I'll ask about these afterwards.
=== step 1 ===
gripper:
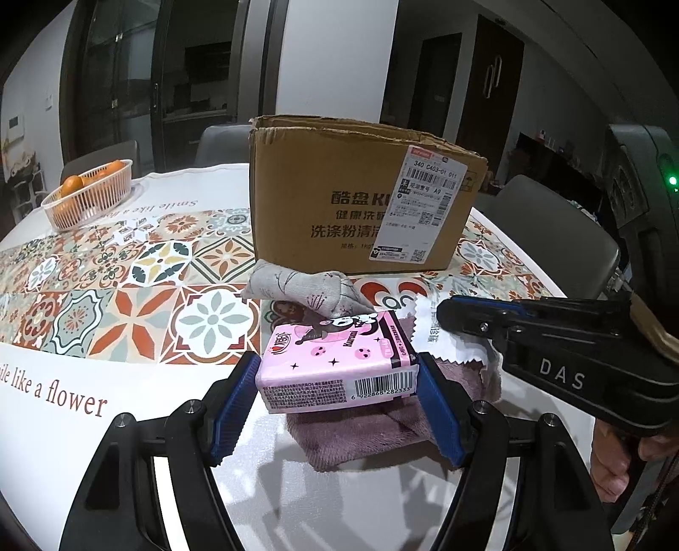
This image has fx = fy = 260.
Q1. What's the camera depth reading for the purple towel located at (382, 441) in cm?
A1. Somewhere near 12.8 cm.

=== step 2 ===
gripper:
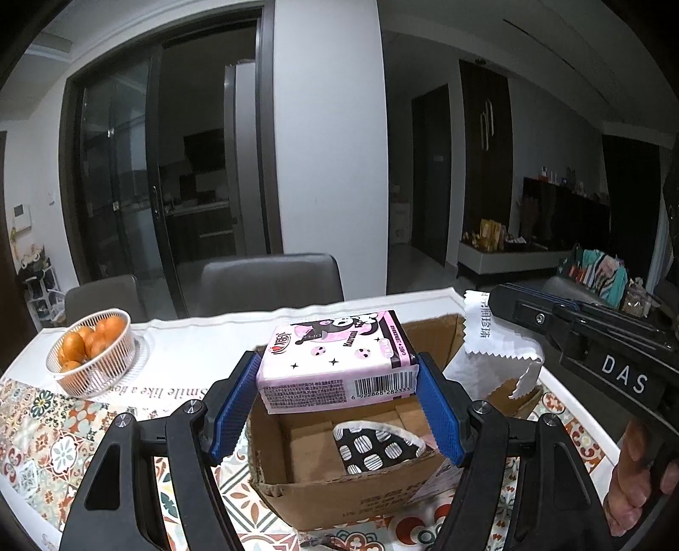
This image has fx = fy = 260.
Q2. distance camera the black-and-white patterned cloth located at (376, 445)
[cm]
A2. 23.8 cm.

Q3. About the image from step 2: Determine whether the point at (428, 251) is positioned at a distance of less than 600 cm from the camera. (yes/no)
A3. Yes

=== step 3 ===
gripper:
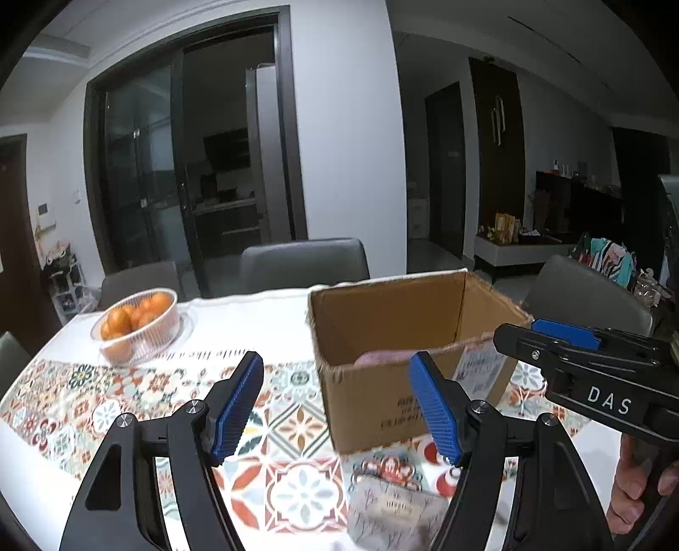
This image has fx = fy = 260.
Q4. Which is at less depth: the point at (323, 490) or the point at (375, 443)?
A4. The point at (323, 490) sits closer.

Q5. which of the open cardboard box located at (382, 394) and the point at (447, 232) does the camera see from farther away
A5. The point at (447, 232) is farther.

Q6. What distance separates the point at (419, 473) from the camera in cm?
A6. That's 23.1 cm.

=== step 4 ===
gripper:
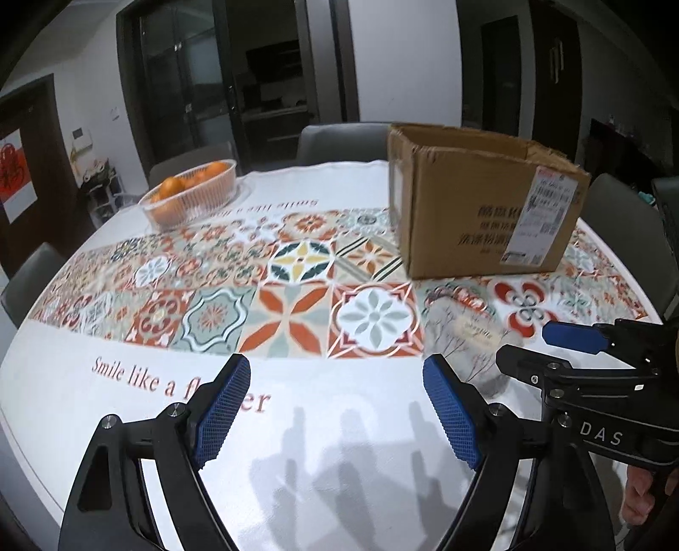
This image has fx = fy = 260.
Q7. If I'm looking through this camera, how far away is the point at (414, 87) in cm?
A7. Approximately 105.3 cm.

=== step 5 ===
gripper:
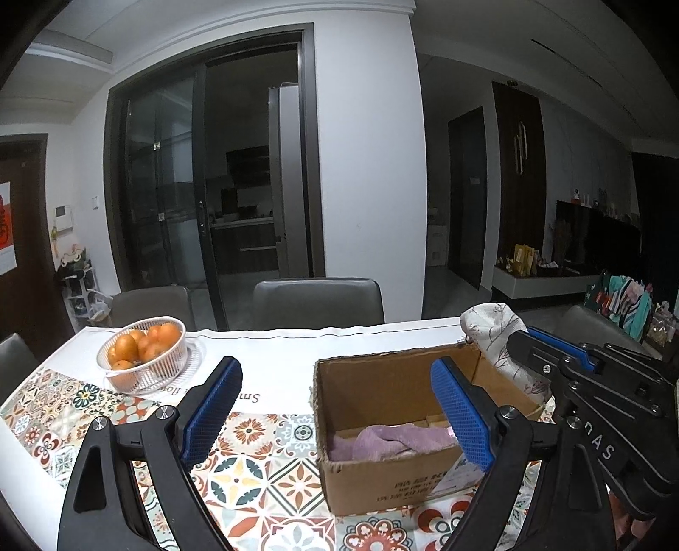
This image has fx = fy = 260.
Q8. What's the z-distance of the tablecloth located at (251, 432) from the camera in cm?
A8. The depth is 36.2 cm.

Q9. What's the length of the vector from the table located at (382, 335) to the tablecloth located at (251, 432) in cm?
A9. Just about 38.8 cm.

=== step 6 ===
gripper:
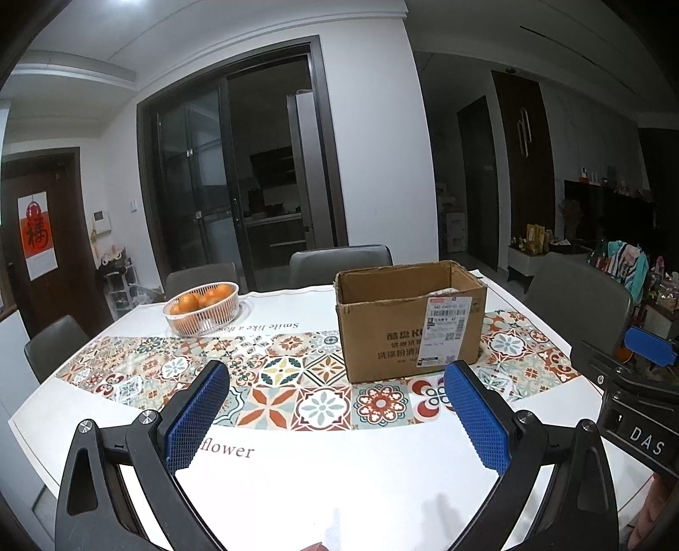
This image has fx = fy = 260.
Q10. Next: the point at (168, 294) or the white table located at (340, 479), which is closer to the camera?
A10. That's the white table located at (340, 479).

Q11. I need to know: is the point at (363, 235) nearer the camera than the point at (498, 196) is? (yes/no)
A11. Yes

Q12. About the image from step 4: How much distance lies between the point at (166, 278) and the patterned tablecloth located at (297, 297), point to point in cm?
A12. 23.2 cm or so.

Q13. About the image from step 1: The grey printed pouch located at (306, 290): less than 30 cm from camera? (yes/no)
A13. Yes

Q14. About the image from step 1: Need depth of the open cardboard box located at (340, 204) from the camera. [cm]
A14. 22.2 cm from the camera.

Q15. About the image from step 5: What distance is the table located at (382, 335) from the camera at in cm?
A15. It's roughly 63.1 cm from the lens.

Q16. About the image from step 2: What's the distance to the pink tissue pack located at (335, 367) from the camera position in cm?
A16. About 10.1 cm from the camera.

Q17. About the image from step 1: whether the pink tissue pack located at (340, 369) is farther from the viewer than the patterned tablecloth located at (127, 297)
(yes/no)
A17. No

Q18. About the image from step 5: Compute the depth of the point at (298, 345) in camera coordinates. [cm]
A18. The camera is 60.9 cm from the point at (298, 345).

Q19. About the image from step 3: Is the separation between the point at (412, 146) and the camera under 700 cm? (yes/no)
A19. Yes

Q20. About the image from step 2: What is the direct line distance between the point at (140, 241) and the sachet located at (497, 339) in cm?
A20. Around 182.5 cm, point to point.

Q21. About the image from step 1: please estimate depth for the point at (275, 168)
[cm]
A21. It's roughly 18.6 cm from the lens.

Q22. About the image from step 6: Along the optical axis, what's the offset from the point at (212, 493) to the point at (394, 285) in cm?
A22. Something like 27.4 cm.

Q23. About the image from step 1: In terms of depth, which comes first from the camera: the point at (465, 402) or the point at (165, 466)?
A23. The point at (465, 402), by the look of it.

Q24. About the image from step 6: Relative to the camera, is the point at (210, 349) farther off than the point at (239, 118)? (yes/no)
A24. No

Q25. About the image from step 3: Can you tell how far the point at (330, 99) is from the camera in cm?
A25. Close to 114.6 cm.

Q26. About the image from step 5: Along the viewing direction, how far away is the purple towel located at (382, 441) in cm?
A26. Roughly 25.1 cm.

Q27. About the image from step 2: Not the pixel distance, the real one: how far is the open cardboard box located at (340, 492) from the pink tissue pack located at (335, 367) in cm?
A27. Looks like 10.1 cm.

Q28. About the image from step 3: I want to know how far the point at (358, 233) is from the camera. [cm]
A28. Looks like 149.4 cm.

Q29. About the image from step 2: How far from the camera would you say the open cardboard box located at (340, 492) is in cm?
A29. Maybe 12.8 cm.

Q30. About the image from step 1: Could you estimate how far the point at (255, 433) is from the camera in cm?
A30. That's 14.8 cm.

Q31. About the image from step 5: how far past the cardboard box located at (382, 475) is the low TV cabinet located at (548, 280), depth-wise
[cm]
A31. 171.5 cm, approximately.

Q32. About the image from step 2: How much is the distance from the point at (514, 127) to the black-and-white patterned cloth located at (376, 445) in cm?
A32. Around 312.9 cm, point to point.

